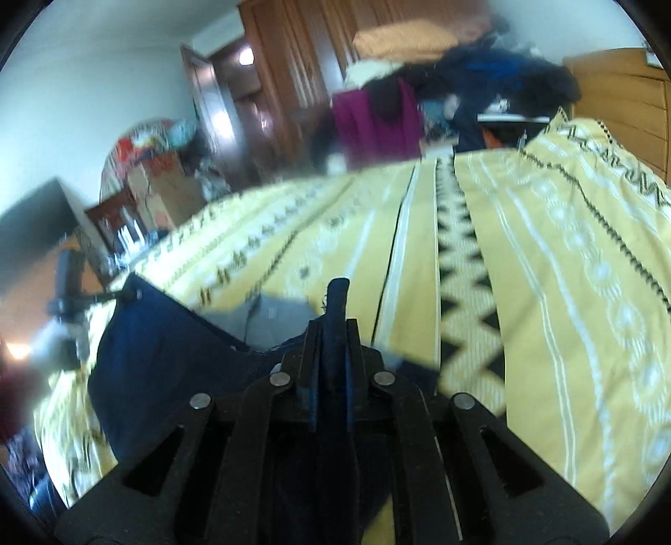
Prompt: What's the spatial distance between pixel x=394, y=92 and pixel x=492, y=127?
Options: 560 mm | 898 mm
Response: 560 mm

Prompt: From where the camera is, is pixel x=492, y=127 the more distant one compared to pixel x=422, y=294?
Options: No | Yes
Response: Yes

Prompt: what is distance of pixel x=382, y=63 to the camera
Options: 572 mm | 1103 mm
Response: 1103 mm

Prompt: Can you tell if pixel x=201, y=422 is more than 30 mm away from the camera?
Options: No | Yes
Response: Yes

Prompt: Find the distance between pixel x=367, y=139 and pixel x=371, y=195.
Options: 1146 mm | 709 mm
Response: 709 mm

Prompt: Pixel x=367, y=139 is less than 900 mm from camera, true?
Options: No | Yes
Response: No

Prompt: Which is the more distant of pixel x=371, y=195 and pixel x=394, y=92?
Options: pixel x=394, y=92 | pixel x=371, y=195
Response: pixel x=394, y=92

